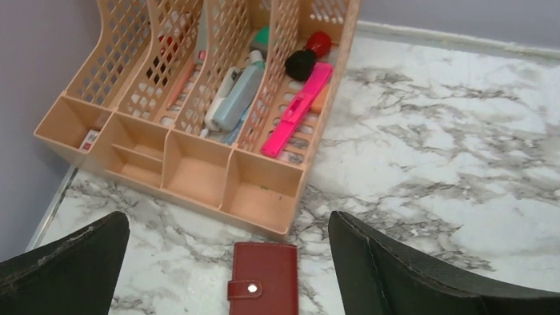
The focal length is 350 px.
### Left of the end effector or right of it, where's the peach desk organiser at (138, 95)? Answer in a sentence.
Relative to the end effector, the peach desk organiser at (138, 95) falls on the left.

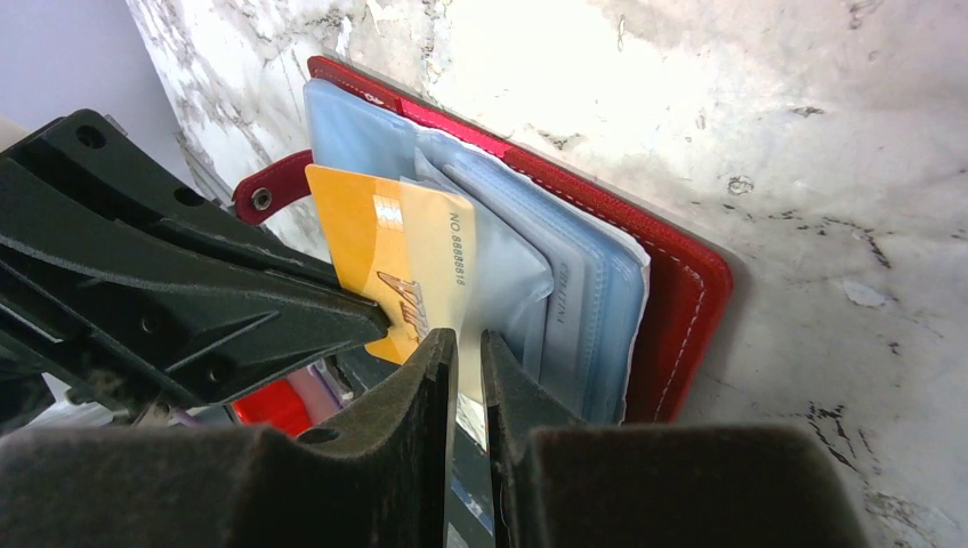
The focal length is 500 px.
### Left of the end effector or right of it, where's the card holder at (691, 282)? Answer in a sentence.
Relative to the end effector, the card holder at (691, 282) falls on the right.

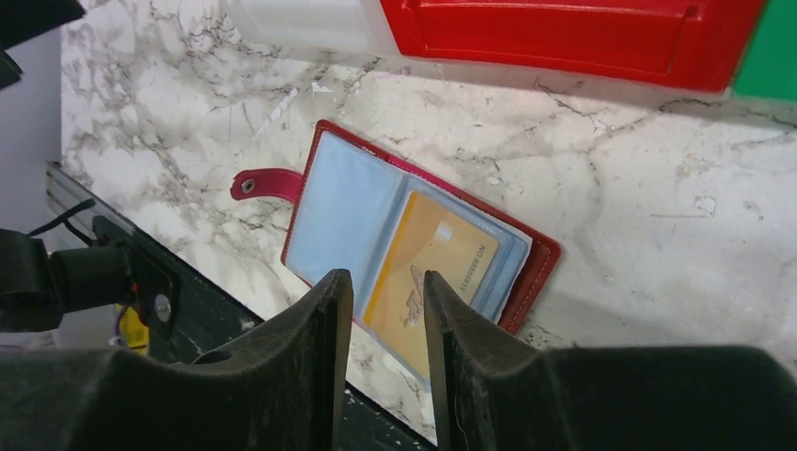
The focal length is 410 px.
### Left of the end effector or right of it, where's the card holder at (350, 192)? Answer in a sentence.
Relative to the end effector, the card holder at (350, 192) falls on the left.

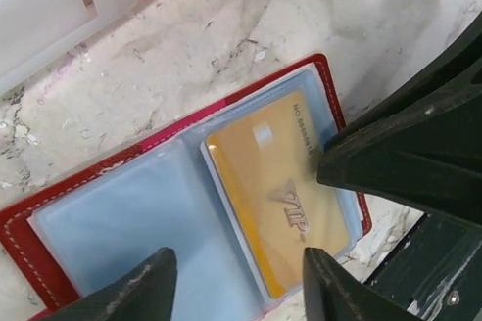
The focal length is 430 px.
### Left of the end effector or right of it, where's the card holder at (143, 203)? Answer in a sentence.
Relative to the end effector, the card holder at (143, 203) falls on the left.

